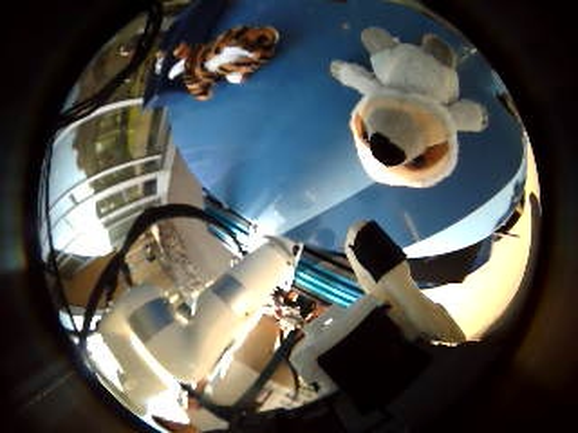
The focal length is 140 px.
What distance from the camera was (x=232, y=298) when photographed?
184 mm

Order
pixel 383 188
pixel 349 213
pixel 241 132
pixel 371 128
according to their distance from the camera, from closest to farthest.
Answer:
1. pixel 371 128
2. pixel 383 188
3. pixel 349 213
4. pixel 241 132

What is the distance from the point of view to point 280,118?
15.5 cm

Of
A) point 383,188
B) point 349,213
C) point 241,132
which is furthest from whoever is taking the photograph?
point 241,132

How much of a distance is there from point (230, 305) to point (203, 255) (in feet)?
10.237

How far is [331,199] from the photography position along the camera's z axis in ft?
0.553

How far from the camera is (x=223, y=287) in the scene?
19.5 cm

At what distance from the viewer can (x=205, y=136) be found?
235 mm

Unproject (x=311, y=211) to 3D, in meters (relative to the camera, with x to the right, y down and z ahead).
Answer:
(0.033, -0.001, 0.190)

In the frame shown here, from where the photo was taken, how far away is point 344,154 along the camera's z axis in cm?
14.0

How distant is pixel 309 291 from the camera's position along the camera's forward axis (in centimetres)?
32.5

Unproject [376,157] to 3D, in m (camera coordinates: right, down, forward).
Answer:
(0.053, -0.033, 0.069)

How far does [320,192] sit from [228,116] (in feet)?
0.651

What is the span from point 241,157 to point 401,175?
21.7 cm

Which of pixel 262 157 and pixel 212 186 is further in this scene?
pixel 212 186

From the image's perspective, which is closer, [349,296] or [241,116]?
[241,116]

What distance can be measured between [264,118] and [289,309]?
0.607 m

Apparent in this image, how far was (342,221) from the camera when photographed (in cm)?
17.3

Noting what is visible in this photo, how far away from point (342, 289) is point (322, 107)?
335mm

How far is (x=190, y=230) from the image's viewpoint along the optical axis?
2.483 m

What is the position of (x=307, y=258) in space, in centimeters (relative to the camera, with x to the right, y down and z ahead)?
(4.3, 9.9, 28.6)

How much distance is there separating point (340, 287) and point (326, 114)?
32.1 centimetres

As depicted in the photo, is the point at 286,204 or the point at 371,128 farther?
the point at 286,204
